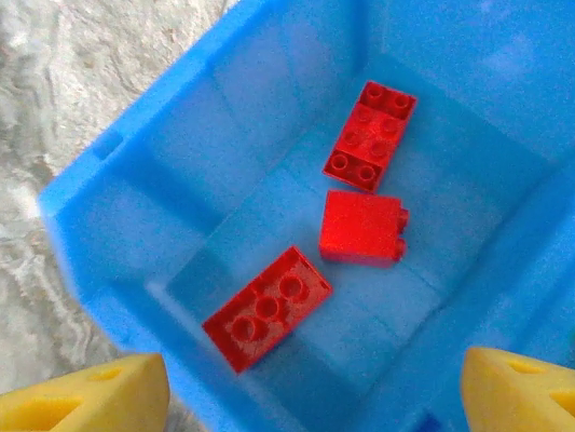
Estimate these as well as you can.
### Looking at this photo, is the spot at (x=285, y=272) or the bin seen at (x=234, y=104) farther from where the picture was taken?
the spot at (x=285, y=272)

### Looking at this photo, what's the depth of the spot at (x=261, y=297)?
about 22.0 centimetres

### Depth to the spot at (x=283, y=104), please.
about 22.1 centimetres

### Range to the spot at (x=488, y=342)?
about 11.9 centimetres

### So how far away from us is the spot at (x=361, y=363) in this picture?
about 22.5 centimetres

